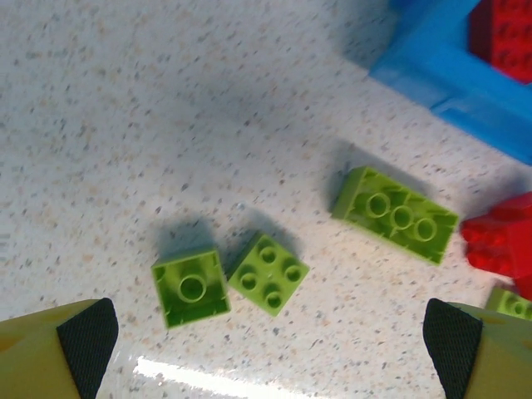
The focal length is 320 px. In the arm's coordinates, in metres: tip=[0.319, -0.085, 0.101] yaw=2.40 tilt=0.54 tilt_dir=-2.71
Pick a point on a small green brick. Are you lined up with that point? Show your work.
Small green brick: pixel (268, 273)
Where the gripper would land: (239, 270)
Offset right in the image ≈ 0.015 m
Offset up in the image ≈ -0.003 m
Image right, in the arm's axes = (cos(yaw), sin(yaw)) = (cos(2.40), sin(2.40)) = (-0.737, 0.675)
Image up, in the arm's axes = (-sin(yaw), cos(yaw)) = (-0.675, -0.737)
Move = offset right × image right + offset up × image up = 0.015 × (-0.737, 0.675) + (-0.003) × (-0.675, -0.737) = (-0.009, 0.012) m
Target = tip + move = (0.319, -0.085) + (-0.009, 0.012) = (0.310, -0.073) m
Distance to move = √((-0.009)² + 0.012²) = 0.015 m
Lined up (within 0.02 m)? 0.015 < 0.02, so yes
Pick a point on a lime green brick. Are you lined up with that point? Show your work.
Lime green brick: pixel (374, 203)
Where the gripper would land: (239, 270)
Offset right in the image ≈ 0.074 m
Offset up in the image ≈ 0.034 m
Image right, in the arm's axes = (cos(yaw), sin(yaw)) = (cos(2.40), sin(2.40)) = (-0.737, 0.675)
Image up, in the arm's axes = (-sin(yaw), cos(yaw)) = (-0.675, -0.737)
Move = offset right × image right + offset up × image up = 0.074 × (-0.737, 0.675) + 0.034 × (-0.675, -0.737) = (-0.077, 0.025) m
Target = tip + move = (0.319, -0.085) + (-0.077, 0.025) = (0.242, -0.060) m
Distance to move = √((-0.077)² + 0.025²) = 0.081 m
Lined up (within 0.02 m)? 0.081 ≥ 0.02, so no
